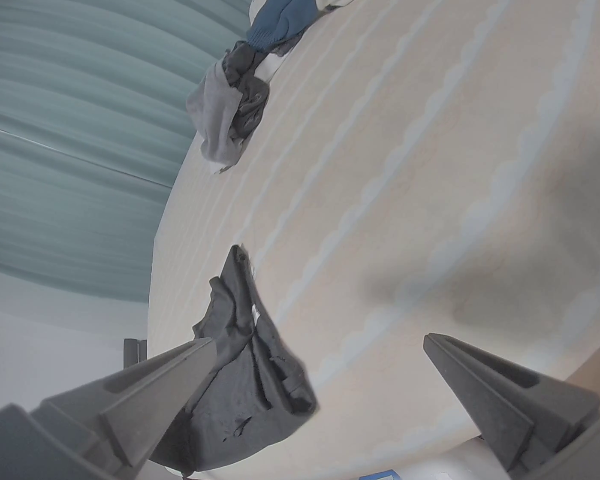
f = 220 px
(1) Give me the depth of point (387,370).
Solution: 12.4 centimeters.
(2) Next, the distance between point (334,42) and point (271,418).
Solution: 47.5 centimeters.
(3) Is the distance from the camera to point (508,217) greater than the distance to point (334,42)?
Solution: No.
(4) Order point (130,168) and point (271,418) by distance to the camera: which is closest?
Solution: Point (271,418).
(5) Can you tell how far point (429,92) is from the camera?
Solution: 13.5 centimeters.
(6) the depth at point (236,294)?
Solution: 27.6 centimeters.
